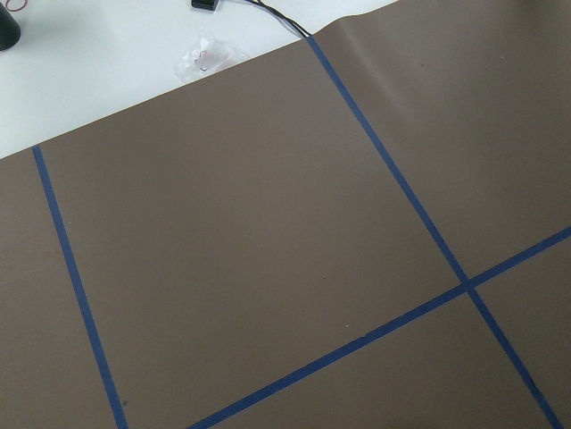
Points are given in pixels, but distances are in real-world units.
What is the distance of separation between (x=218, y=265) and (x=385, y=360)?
21.5 centimetres

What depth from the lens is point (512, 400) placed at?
1.428ft

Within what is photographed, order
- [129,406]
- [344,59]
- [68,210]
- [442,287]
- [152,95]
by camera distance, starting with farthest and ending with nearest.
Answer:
[152,95] > [344,59] > [68,210] > [442,287] > [129,406]

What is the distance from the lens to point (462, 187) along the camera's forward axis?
517 millimetres

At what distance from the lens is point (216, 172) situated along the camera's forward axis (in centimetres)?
52.8

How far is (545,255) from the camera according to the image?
19.17 inches

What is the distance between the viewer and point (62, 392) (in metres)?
0.442

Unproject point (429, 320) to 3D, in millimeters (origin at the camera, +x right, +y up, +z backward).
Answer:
(161, -116, -464)

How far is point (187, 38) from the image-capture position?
2.343ft

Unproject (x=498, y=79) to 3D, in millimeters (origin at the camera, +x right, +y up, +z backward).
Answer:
(293, 188, -570)

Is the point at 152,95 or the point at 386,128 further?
the point at 152,95

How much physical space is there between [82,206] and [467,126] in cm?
50.3

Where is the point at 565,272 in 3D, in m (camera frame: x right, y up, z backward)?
(0.326, -0.065, -0.480)

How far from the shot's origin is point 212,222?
0.505m

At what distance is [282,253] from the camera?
1.611 ft

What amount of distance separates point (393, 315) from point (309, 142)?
0.238 meters

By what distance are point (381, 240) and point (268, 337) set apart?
173mm

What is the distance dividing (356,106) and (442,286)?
10.10 inches

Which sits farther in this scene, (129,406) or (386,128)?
(386,128)

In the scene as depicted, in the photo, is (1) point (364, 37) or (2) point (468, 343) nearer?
(2) point (468, 343)

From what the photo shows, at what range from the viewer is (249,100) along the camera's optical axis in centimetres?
56.3

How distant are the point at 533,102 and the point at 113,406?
2.094ft

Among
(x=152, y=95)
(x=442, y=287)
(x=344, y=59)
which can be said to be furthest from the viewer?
(x=152, y=95)
